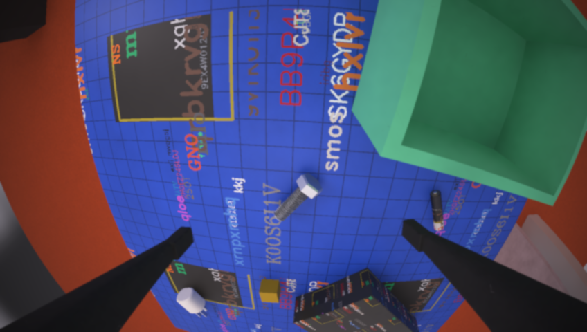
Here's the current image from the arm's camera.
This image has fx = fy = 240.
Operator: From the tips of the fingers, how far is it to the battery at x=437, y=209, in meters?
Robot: 0.150 m
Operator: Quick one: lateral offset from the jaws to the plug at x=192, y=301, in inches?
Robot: 5.5 in left
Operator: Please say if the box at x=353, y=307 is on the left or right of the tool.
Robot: right
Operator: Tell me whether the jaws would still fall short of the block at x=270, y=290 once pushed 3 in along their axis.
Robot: yes
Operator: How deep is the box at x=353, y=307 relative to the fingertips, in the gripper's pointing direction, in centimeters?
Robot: 8.5 cm
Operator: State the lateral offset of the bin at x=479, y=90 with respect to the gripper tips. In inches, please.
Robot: 5.8 in right
